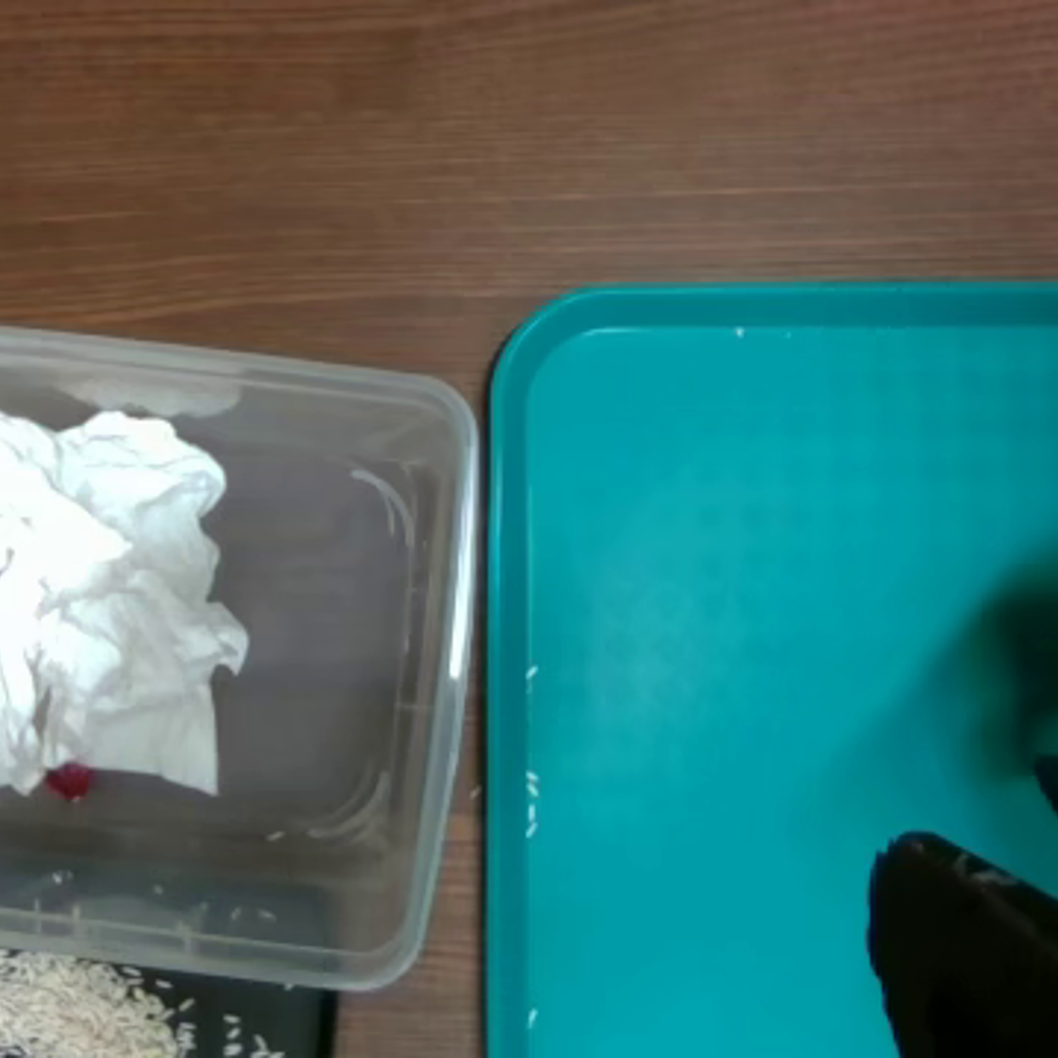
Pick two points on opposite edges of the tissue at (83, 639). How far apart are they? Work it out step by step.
True span ~ 12.5 cm
Edges: (83, 424), (83, 762)
Span in pixels = 762 - 424 = 338 px
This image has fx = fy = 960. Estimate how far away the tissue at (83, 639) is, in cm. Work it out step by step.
Distance from the camera = focal length * true span / span in pixels = 960 * 12.5 / 338 = 35.5 cm
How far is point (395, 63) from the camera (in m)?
0.414
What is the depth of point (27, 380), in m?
0.344
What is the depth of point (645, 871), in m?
0.373
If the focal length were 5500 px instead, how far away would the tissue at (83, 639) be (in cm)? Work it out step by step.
Distance from the camera = focal length * true span / span in pixels = 5500 * 12.5 / 338 = 203.4 cm
